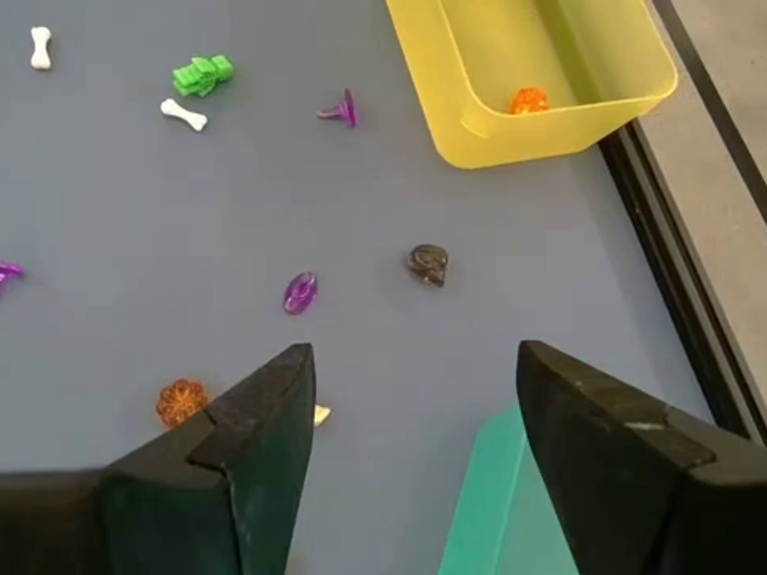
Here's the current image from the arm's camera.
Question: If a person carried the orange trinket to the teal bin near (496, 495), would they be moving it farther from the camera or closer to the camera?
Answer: closer

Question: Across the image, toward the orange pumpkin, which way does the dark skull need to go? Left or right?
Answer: left

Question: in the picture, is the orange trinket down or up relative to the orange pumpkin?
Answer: up

